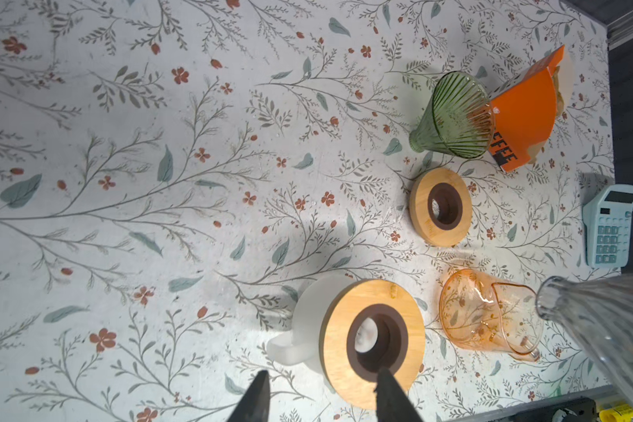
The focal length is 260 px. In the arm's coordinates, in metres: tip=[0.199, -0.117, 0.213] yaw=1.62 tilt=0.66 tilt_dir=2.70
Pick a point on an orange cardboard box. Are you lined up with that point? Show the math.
Orange cardboard box: at (531, 98)
Spot straight below the gripper: (254, 306)
Error right in the image ≈ 0.332 m
Error up in the image ≈ 0.237 m
Image right, in the arm's axes = (cos(yaw), sin(yaw)) = (cos(1.62), sin(1.62)) = (-0.049, 0.999)
Image up, in the arm's axes = (-sin(yaw), cos(yaw)) = (-0.999, -0.049)
Move = error right × image right + error up × image up = 0.332 × (-0.049, 0.999) + 0.237 × (-0.999, -0.049) = (-0.253, 0.320) m
New position = tip + move = (0.199, -0.117) + (-0.253, 0.320) = (-0.054, 0.203) m
Distance to move = √((-0.253)² + 0.320²) = 0.408 m
Lined up (within 0.02 m)? 0.408 ≥ 0.02, so no
